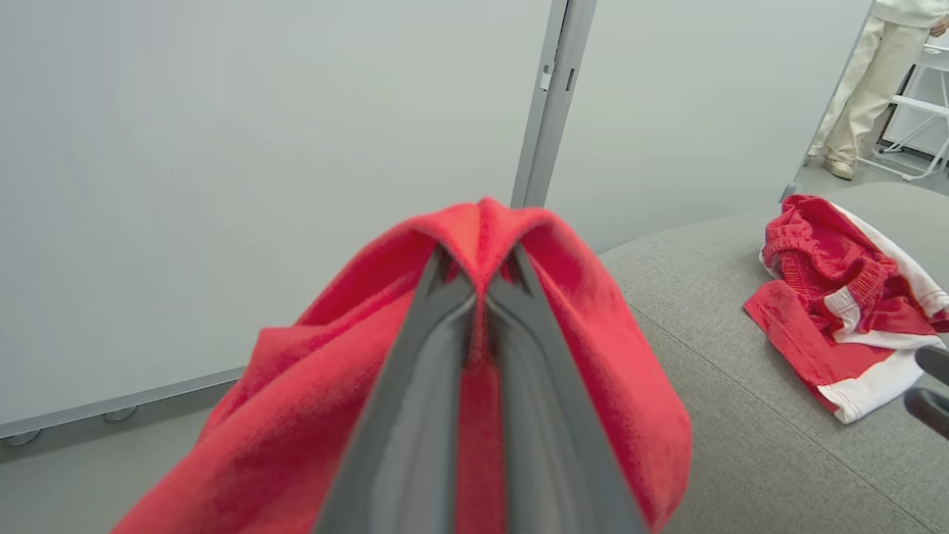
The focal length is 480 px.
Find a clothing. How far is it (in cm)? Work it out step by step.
Position in the image: (887, 48)
Edge pixels: (838, 160), (899, 24)
Size in the image = √((899 - 838)² + (160 - 24)²) = 149 px
True size ≈ 69.5 cm
Depth = focal length × true size / size in the image = 480 × 69.5 / 149 = 223.9 cm
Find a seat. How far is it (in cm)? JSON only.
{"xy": [939, 60], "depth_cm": 253.0}
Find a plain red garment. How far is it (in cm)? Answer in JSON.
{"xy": [857, 308], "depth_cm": 39.0}
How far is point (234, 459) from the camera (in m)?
0.081
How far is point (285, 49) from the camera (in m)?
0.492
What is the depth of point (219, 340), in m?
0.593
